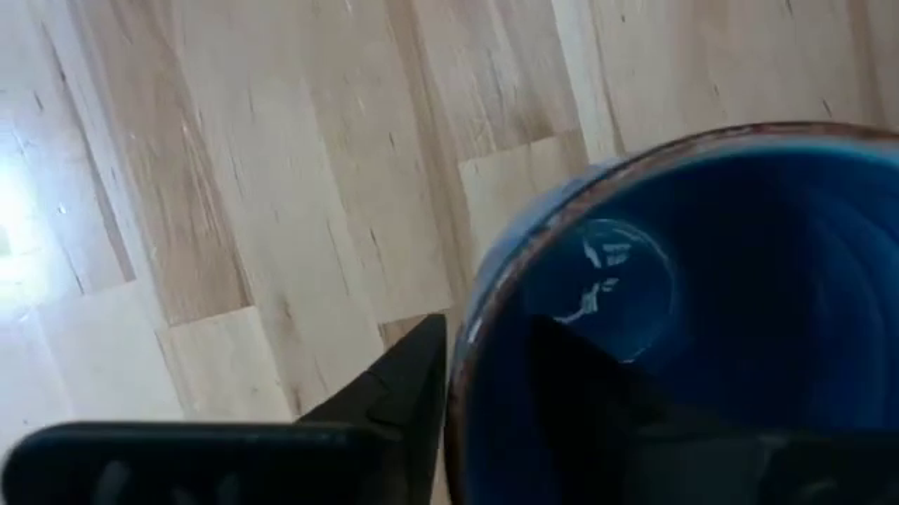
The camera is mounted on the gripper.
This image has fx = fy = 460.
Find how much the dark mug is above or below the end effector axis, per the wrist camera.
Up 0.006 metres.

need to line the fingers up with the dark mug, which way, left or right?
Right.

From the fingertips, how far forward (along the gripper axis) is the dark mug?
0.040 metres.

